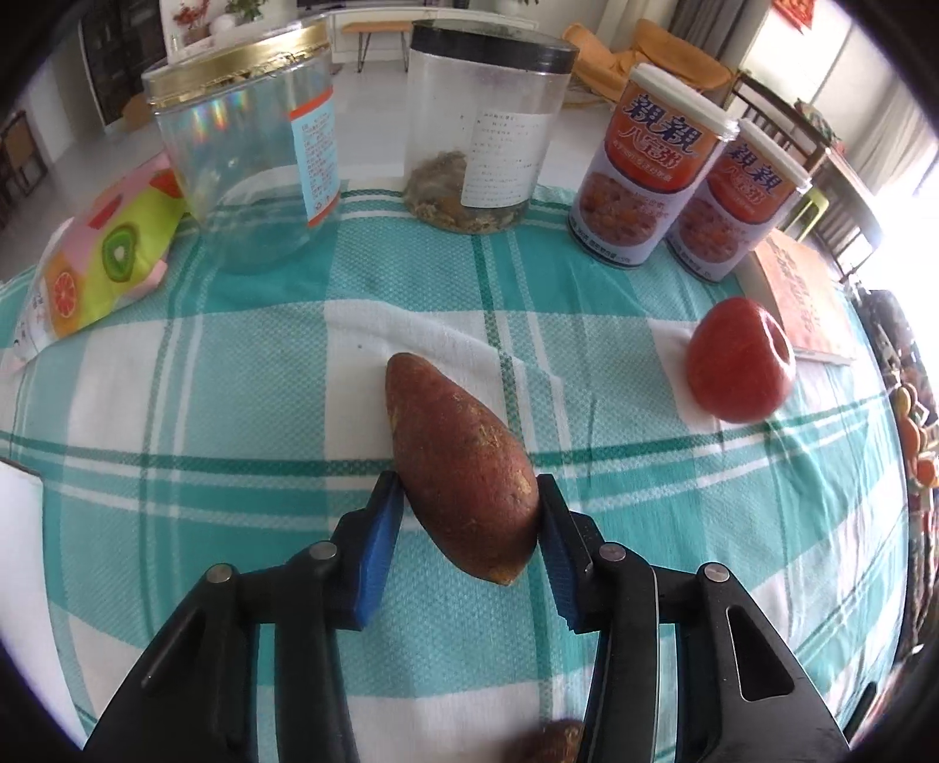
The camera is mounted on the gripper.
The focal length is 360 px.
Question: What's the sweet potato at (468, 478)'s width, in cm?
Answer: The physical width of the sweet potato at (468, 478) comes out to 3.9 cm.

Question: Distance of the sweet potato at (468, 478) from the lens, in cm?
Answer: The depth of the sweet potato at (468, 478) is 10.1 cm.

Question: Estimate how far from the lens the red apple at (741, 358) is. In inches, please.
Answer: Seen from the camera, the red apple at (741, 358) lies at a depth of 5.3 in.

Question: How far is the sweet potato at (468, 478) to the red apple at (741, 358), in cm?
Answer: The vector from the sweet potato at (468, 478) to the red apple at (741, 358) has a length of 14.0 cm.

